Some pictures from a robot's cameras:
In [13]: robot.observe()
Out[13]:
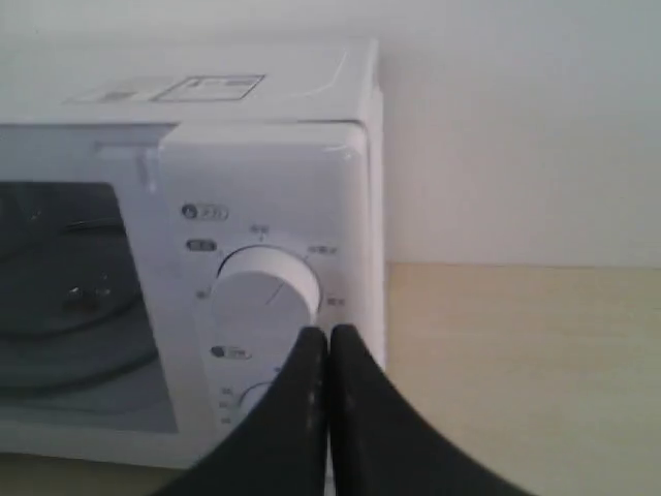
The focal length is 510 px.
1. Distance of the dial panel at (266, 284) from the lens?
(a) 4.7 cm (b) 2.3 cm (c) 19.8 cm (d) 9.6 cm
c
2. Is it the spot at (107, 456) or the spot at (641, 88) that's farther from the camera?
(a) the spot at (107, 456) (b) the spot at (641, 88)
b
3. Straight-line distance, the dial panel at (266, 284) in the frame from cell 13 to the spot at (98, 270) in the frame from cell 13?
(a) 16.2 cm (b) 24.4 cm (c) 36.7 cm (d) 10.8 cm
c
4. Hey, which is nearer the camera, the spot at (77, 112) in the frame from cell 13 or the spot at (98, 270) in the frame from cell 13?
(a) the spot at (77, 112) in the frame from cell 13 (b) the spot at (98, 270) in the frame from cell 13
a
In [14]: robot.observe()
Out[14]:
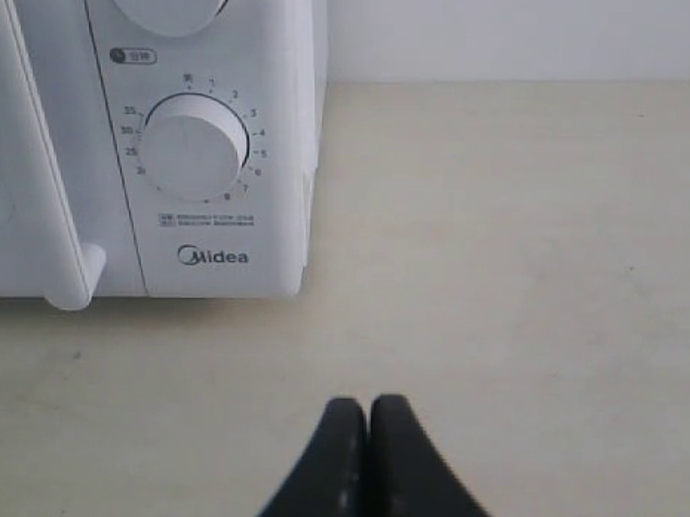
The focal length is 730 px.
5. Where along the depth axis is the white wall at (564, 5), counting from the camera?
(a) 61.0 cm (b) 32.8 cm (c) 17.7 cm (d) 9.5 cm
a
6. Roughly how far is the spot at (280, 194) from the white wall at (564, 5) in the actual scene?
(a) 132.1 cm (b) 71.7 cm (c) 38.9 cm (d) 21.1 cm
c
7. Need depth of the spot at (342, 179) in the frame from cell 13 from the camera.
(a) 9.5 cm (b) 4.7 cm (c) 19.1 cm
c
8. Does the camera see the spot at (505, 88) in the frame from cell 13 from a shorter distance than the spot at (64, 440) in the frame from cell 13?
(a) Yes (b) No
b
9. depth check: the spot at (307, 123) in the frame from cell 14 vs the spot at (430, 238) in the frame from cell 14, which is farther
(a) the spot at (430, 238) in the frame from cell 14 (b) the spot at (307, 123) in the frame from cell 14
a
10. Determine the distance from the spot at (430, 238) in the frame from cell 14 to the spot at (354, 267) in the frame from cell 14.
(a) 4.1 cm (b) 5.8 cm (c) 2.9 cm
b
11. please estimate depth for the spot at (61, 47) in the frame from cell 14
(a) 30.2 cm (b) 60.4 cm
a
